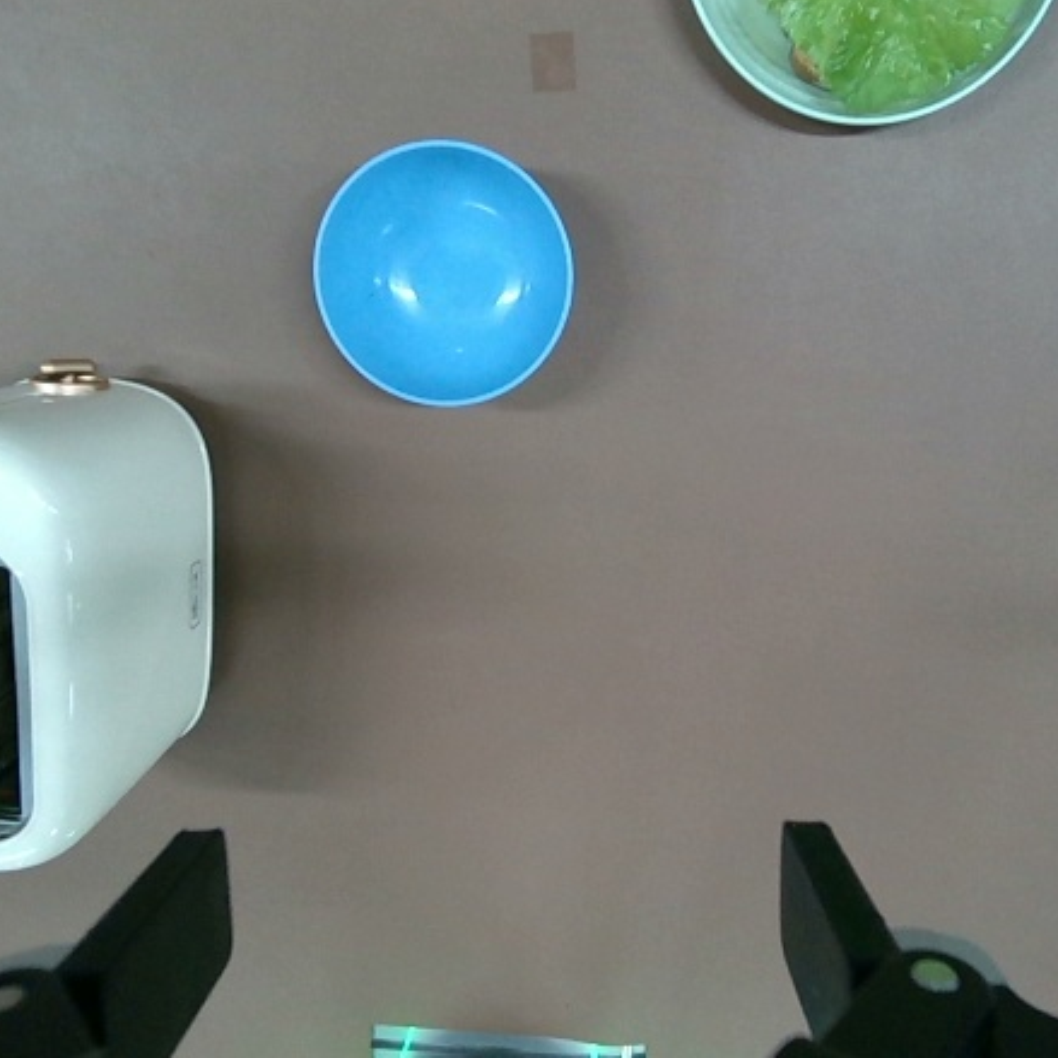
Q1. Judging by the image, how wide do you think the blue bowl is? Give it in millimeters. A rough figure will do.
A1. 135 mm.

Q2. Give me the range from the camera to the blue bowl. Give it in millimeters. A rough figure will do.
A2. 522 mm.

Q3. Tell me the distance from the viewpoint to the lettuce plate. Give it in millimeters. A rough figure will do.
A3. 481 mm.

